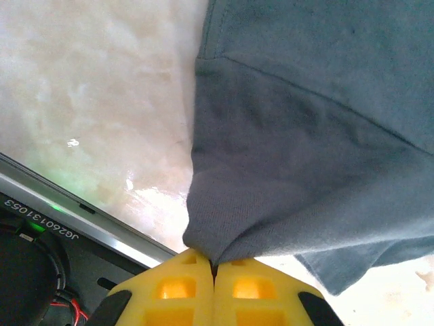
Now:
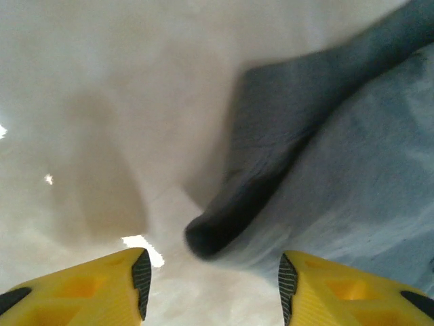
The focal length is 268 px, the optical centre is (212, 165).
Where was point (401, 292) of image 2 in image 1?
on the gripper
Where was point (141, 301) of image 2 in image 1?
on the gripper
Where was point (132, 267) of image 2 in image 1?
on the gripper
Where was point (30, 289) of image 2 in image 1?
on the gripper
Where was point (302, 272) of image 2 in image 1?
on the gripper
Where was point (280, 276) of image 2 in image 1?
on the gripper
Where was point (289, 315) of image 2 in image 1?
on the gripper
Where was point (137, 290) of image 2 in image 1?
on the gripper
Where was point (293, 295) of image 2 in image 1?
on the gripper
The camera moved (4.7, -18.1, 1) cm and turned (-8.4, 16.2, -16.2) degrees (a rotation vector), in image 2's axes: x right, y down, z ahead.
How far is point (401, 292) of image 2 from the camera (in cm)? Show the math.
Match in image 1: it moves with the camera, so can't triangulate
Depth: about 6.4 cm
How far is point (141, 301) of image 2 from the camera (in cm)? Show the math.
Match in image 1: it moves with the camera, so can't triangulate
Depth: about 8.5 cm
